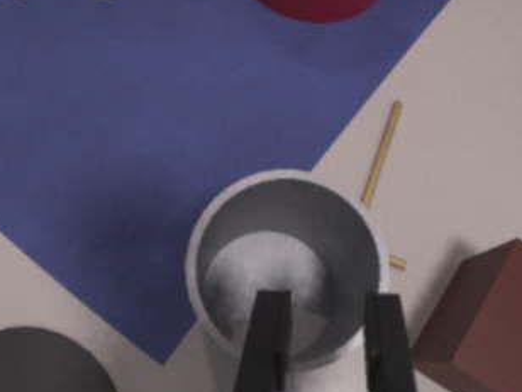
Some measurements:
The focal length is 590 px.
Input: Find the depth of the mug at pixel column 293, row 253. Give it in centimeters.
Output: I'd say 27 cm.
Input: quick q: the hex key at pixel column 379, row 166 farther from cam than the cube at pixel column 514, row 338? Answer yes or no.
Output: yes
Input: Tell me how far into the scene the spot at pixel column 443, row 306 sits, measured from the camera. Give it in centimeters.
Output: I'd estimate 26 cm.
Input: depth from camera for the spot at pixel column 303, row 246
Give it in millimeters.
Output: The depth is 273 mm.
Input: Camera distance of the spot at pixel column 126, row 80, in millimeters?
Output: That's 294 mm.
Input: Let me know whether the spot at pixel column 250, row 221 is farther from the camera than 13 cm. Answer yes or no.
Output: yes
